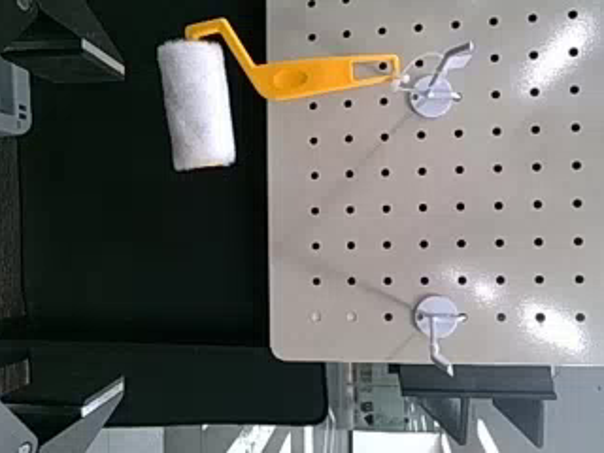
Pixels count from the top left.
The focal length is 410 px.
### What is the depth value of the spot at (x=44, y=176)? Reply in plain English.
The z-distance from the camera to the spot at (x=44, y=176) is 410 millimetres.

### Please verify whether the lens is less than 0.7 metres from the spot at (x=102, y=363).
yes

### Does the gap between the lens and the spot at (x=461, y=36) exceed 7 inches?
yes

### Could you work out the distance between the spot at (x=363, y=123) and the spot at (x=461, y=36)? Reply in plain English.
Taking depth into account, the spot at (x=363, y=123) and the spot at (x=461, y=36) are 102 millimetres apart.

